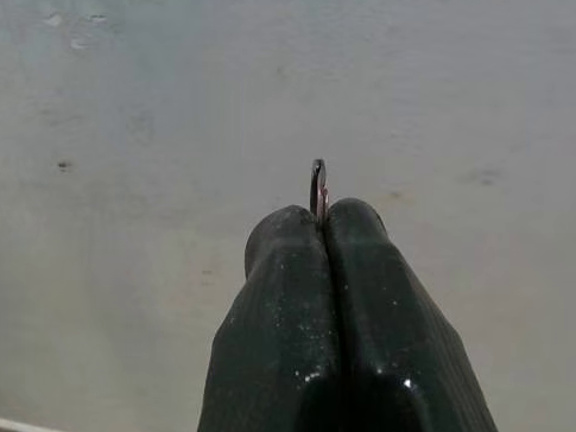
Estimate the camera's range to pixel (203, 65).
About 16 in from the camera.
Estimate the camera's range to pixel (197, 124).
About 17 in from the camera.
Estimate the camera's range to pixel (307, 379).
About 2 in from the camera.
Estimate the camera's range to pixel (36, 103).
About 18 in from the camera.
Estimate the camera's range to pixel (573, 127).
About 14 in from the camera.
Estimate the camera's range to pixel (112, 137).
About 18 in from the camera.
